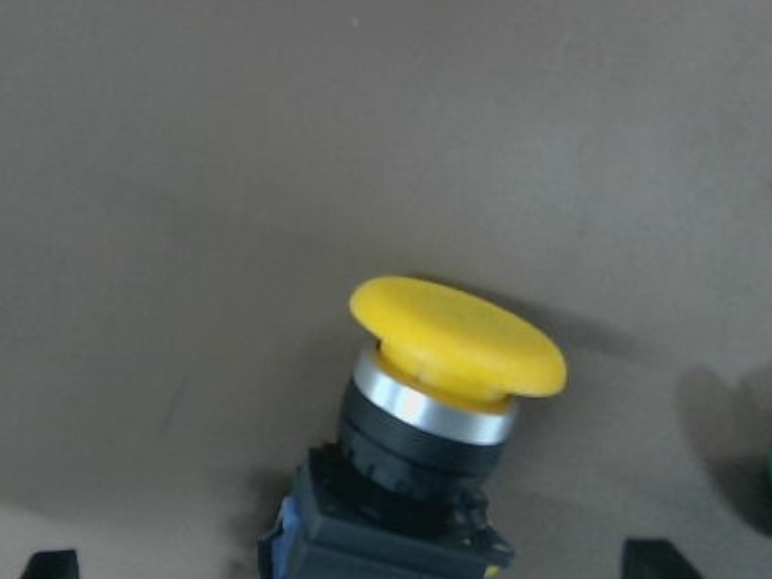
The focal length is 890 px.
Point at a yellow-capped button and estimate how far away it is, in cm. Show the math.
Location: (453, 344)
Opposite edges: (352, 295), (550, 394)
Size in pixels = √((550 − 352)² + (394 − 295)²) = 221 px
Real size ≈ 3.7 cm
Depth = focal length × real size ÷ size in pixels = 890 × 3.7 ÷ 221 = 14.9 cm
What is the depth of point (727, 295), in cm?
17.8
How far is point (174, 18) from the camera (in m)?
0.164
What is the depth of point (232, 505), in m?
0.181
